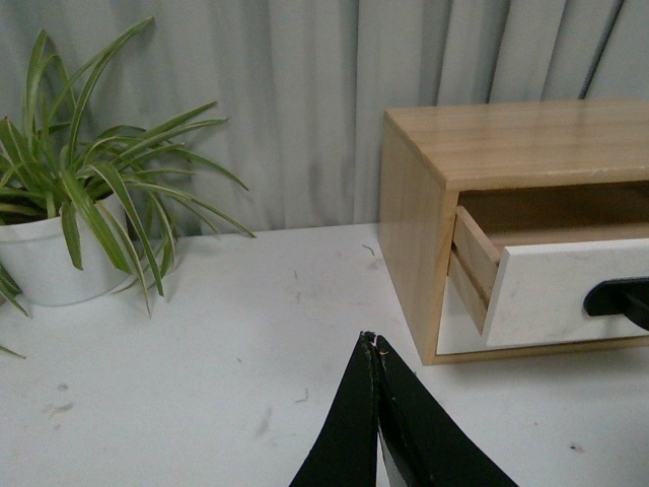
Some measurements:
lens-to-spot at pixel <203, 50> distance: 518 mm
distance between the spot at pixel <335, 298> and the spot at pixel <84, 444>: 300 mm
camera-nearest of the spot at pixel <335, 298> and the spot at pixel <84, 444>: the spot at pixel <84, 444>
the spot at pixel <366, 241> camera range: 643 mm
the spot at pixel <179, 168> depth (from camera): 585 mm
